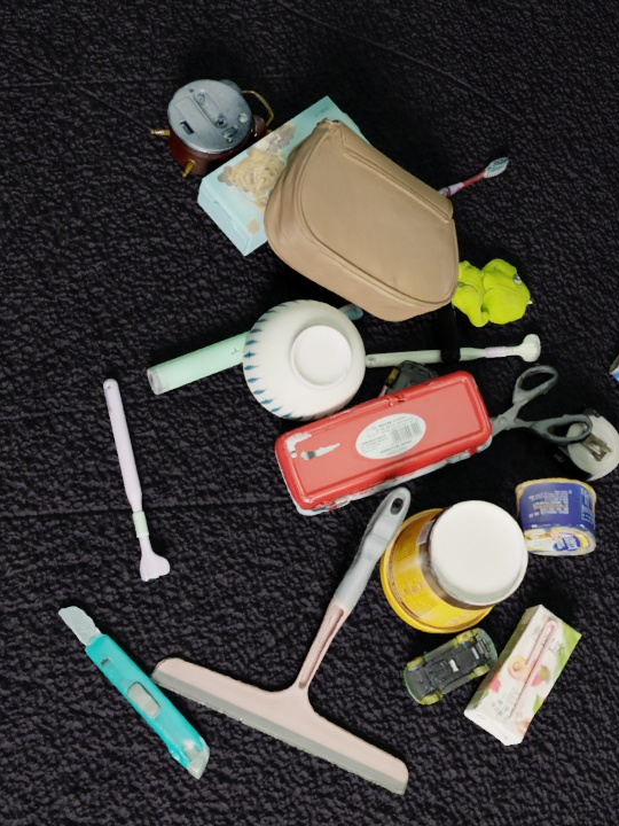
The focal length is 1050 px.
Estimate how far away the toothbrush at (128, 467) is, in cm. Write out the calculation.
Edge pixels: (107, 379), (157, 579)
Real size across the view ~ 18.6 cm
Size in pixels = sqrt((157 - 107)**2 + (579 - 379)**2) = 206 px
Distance = focal length * real size / size in pixels = 1050 * 18.6 / 206 = 94.8 cm
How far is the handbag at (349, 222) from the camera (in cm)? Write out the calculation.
Edge pixels: (282, 171), (454, 293)
Real size across the view ~ 20.4 cm
Size in pixels = sqrt((454 - 282)**2 + (293 - 171)**2) = 211 px
Distance = focal length * real size / size in pixels = 1050 * 20.4 / 211 = 101.5 cm
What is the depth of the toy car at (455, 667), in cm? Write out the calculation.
Edge pixels: (406, 690), (492, 641)
Real size across the view ~ 9.1 cm
Size in pixels = sqrt((492 - 406)**2 + (690 - 641)**2) = 99 px
Distance = focal length * real size / size in pixels = 1050 * 9.1 / 99 = 96.5 cm
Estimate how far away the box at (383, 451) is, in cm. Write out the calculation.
Edge pixels: (283, 480), (484, 403)
Real size across the view ~ 20.3 cm
Size in pixels = sqrt((484 - 283)**2 + (480 - 403)**2) = 215 px
Distance = focal length * real size / size in pixels = 1050 * 20.3 / 215 = 99.1 cm
